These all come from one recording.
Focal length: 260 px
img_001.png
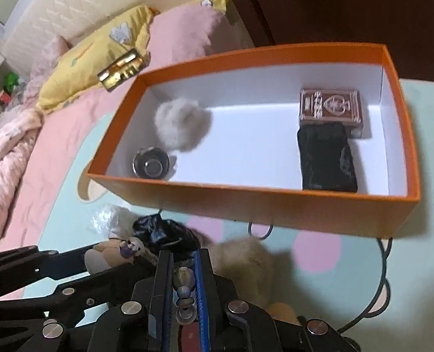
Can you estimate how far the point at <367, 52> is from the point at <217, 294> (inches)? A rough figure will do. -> 8 inches.
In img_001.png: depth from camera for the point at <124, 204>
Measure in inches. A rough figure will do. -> 10 inches.
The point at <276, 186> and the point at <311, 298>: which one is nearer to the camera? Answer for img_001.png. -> The point at <311, 298>.
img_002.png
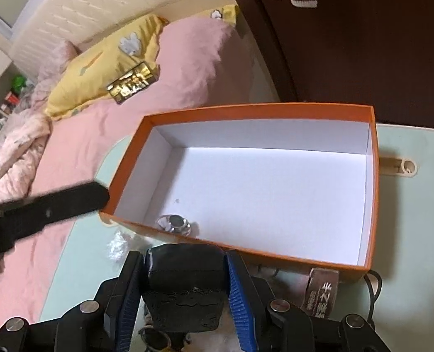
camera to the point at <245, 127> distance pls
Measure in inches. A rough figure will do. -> 10 inches.
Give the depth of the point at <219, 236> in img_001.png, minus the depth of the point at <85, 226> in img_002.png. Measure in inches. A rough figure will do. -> -6 inches.
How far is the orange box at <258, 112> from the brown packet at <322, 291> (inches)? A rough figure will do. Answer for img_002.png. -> 7 inches.
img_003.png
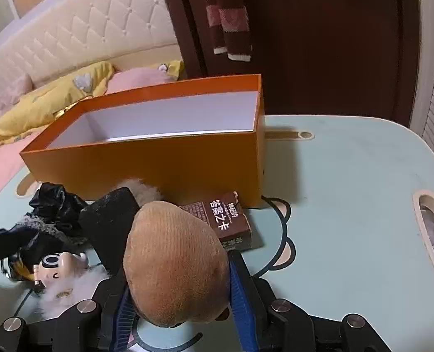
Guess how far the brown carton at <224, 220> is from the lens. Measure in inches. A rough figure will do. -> 7 inches.
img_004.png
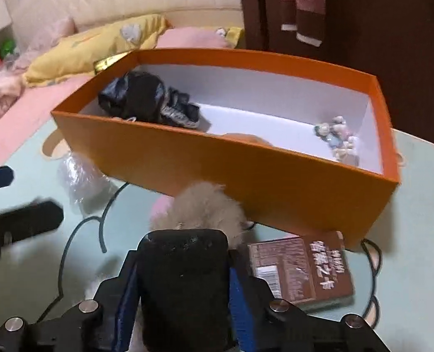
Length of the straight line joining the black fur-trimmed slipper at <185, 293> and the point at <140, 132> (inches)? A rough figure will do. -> 4 inches.
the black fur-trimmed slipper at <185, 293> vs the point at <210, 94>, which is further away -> The point at <210, 94>.
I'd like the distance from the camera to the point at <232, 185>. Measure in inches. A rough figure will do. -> 6 inches.
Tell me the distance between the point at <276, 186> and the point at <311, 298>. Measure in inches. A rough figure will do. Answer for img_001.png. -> 4 inches.
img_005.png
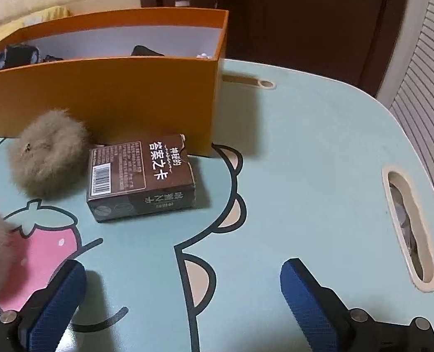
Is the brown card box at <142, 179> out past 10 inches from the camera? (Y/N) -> N.
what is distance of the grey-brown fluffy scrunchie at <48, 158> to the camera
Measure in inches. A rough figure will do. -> 5 inches.
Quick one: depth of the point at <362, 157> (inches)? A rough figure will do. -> 7 inches.
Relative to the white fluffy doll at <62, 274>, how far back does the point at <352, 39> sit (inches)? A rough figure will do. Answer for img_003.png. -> 18 inches.
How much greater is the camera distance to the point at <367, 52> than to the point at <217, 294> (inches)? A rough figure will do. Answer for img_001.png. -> 3 inches.
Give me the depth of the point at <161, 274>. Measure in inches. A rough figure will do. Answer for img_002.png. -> 4 inches.
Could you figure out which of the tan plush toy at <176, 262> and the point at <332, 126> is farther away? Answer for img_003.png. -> The point at <332, 126>.
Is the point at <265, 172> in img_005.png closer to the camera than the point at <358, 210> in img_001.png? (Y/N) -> N.
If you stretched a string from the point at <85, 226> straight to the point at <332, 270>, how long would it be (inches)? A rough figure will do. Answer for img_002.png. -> 14 inches.
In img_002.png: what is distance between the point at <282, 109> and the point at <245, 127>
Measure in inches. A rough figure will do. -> 2 inches.
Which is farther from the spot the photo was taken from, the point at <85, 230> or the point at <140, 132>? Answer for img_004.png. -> The point at <85, 230>.
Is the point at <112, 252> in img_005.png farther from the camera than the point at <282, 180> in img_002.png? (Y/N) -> N.
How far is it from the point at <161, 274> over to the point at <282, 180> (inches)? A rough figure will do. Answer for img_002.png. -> 7 inches.
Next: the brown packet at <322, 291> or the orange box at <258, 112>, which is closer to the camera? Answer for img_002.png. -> The brown packet.
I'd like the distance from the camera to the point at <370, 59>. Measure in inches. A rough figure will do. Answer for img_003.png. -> 24 inches.
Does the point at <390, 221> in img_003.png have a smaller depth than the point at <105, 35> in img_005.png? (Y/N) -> Y.
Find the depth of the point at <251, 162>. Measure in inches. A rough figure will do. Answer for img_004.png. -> 5 inches.
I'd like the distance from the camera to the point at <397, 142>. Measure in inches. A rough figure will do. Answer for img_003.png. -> 9 inches.
